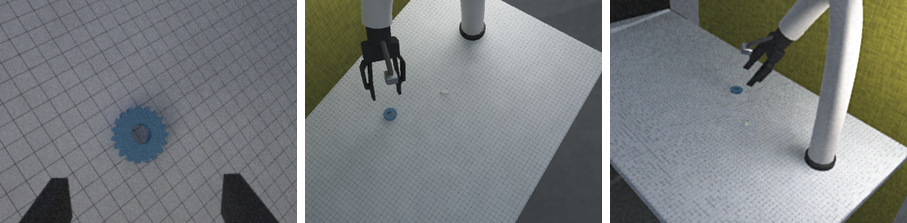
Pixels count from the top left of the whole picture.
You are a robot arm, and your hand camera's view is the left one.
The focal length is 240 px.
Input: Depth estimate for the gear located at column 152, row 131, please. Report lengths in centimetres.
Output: I'd estimate 17.8 cm.
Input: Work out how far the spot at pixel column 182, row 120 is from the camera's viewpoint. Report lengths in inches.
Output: Around 7.7 in.
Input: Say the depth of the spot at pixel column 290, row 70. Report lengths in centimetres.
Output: 23.9 cm from the camera.
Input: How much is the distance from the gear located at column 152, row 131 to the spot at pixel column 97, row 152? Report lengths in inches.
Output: Somewhere around 1.7 in.
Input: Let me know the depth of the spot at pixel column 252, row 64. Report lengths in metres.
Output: Depth: 0.227 m.
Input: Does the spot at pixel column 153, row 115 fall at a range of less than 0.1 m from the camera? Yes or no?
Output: No
